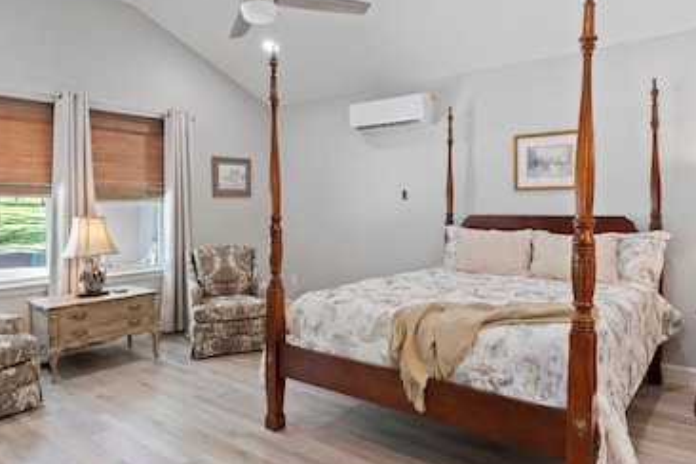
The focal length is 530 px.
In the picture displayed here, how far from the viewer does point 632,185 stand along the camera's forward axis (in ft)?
13.5

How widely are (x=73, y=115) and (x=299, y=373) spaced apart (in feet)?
10.5

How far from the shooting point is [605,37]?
406 cm

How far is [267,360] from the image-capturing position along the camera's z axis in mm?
3139

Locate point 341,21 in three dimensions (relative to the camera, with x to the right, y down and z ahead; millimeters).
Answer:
(-64, -1849, 4609)

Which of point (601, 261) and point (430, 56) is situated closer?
point (601, 261)

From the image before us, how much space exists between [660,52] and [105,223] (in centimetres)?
465

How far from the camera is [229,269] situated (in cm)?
512

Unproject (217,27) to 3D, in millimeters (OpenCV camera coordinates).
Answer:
(-1257, -1970, 5017)

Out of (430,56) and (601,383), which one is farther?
(430,56)

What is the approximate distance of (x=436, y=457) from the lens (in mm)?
2788

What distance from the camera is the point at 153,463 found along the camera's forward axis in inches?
107

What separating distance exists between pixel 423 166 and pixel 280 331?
2.66 m

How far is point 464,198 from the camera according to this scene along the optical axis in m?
4.92

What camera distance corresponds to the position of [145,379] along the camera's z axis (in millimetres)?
4020

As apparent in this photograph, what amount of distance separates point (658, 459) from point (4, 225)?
4.97 metres

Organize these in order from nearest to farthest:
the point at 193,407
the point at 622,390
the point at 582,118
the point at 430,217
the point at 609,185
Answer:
the point at 582,118
the point at 622,390
the point at 193,407
the point at 609,185
the point at 430,217

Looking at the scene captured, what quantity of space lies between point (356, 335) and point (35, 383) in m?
2.21

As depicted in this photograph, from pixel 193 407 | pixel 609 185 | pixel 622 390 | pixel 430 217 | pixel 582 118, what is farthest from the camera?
pixel 430 217

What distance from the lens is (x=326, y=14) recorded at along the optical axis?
4569 mm

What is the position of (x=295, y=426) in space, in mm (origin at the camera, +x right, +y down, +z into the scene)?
(-315, 1156, 3160)

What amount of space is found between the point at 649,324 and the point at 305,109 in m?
4.19

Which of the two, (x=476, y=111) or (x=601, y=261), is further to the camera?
(x=476, y=111)
